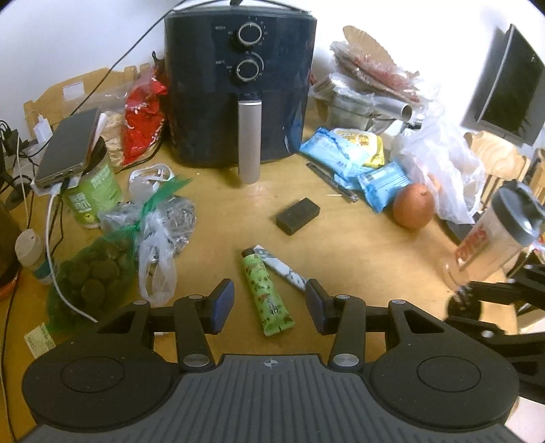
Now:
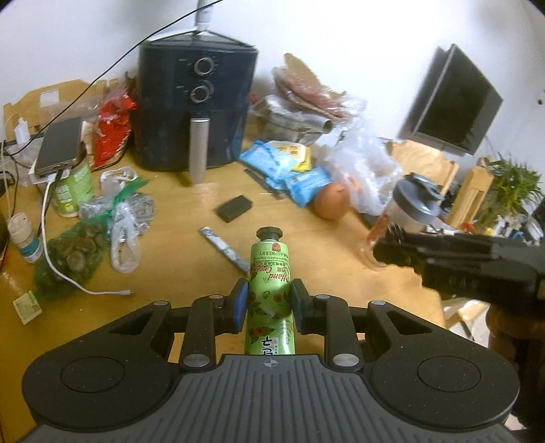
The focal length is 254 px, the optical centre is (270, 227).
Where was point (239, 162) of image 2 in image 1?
[300, 155]
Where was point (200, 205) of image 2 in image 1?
[254, 211]
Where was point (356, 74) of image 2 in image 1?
[418, 53]
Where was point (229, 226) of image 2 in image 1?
[291, 240]
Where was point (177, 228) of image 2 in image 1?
[224, 242]
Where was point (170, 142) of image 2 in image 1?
[213, 133]
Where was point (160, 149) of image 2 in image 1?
[201, 140]
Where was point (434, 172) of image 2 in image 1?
[507, 168]
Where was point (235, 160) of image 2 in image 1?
[295, 152]
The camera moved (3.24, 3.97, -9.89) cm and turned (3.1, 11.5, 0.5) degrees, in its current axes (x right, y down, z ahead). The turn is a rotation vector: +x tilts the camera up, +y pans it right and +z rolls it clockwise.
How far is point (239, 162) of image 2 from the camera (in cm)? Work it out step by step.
In image 1: (300, 155)
Lens distortion: small
With the camera's turn undone = (300, 155) rotated by (-3.1, -11.5, -0.5) degrees = (248, 170)
Parallax in x = 248 − 239 = 9 px, too small to triangulate
Estimated depth ≈ 60.8 cm
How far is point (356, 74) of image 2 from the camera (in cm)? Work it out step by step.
In image 1: (418, 53)
Lens distortion: too large to triangulate
Estimated depth ≈ 83.7 cm
